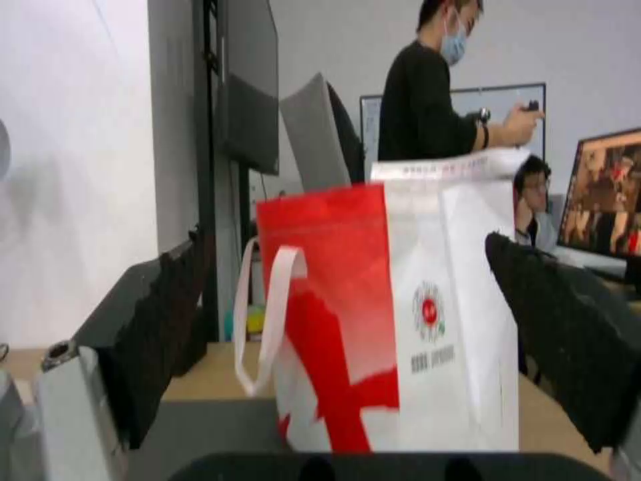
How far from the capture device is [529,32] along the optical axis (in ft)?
9.560

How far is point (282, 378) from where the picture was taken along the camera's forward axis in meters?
0.413

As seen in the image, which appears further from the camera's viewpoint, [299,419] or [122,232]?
[122,232]

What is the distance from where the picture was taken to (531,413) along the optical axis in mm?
547

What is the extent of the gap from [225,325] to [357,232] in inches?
36.30

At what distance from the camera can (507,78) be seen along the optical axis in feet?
9.645

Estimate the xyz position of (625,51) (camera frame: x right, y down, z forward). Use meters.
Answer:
(2.708, -1.291, 2.878)

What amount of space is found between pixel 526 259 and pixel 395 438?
243 mm

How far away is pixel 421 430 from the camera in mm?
314

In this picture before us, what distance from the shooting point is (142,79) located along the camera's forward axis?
858mm

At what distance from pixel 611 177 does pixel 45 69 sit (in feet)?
6.252

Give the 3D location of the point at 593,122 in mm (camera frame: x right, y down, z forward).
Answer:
(2454, -821, 2907)

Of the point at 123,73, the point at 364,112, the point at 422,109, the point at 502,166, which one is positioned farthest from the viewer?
the point at 364,112

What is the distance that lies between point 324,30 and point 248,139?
2369 mm

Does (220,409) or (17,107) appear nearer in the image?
(220,409)

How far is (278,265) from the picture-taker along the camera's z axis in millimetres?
320

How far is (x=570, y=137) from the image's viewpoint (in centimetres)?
292.0

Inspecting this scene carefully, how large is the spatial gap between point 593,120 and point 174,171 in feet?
11.664

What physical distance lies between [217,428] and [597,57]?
3.844 meters

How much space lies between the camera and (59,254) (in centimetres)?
88.4

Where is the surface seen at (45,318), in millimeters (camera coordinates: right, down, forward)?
(-772, 157, 890)

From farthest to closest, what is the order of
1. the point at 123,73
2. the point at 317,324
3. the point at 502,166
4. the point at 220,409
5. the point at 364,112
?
the point at 364,112
the point at 123,73
the point at 220,409
the point at 502,166
the point at 317,324

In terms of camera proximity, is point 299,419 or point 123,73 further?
point 123,73
